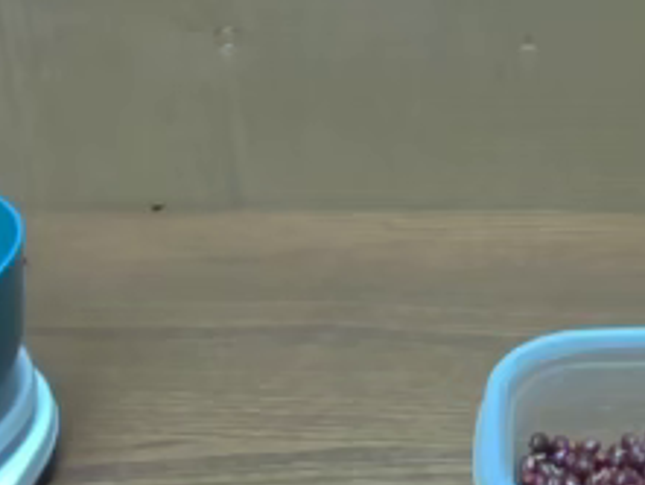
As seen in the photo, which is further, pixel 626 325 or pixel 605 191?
pixel 605 191

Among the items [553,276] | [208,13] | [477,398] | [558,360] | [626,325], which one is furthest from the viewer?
[208,13]

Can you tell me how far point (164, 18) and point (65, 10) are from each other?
0.064 metres

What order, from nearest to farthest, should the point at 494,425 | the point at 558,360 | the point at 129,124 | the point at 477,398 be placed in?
1. the point at 494,425
2. the point at 558,360
3. the point at 477,398
4. the point at 129,124

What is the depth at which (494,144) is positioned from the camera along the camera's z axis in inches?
23.84

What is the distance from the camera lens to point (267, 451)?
1.369ft

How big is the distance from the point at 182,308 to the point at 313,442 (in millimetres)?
151

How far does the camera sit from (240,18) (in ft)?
1.975

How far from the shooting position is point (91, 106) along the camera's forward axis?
651 millimetres

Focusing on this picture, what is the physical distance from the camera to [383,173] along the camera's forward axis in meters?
0.630

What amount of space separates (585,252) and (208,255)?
230 mm

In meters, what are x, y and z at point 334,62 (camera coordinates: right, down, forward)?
(0.009, -0.114, 0.603)

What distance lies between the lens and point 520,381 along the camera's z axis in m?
0.326

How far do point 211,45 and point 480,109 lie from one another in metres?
0.176

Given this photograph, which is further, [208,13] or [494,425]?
[208,13]

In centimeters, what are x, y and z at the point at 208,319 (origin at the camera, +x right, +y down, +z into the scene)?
(-6.0, 4.2, 52.7)

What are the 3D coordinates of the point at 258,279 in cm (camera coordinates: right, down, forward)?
(-3.6, 2.1, 56.5)

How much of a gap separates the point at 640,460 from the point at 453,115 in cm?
32.1

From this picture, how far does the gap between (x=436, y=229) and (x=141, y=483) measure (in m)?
0.269

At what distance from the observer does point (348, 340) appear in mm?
494

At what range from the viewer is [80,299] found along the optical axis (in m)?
0.562

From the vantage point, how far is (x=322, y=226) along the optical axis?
62.2cm
